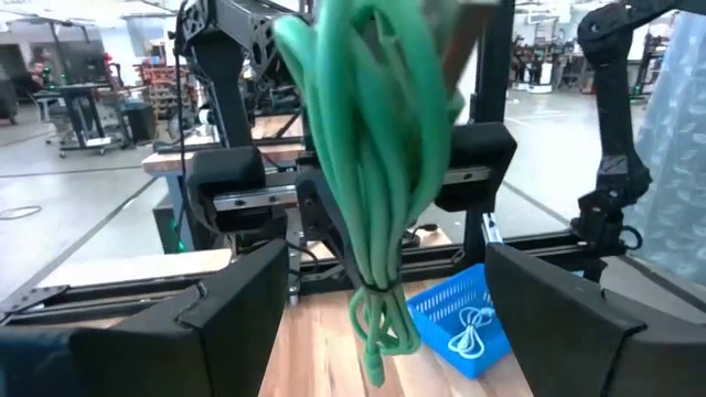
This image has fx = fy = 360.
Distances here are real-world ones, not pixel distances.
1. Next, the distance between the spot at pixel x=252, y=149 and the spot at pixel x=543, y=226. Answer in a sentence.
The distance separating the spot at pixel x=252, y=149 and the spot at pixel x=543, y=226 is roughly 2.59 m.
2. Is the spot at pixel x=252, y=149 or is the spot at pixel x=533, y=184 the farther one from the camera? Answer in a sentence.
As for the spot at pixel x=252, y=149 and the spot at pixel x=533, y=184, the farther away is the spot at pixel x=533, y=184.
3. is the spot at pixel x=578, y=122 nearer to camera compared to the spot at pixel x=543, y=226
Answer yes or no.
No
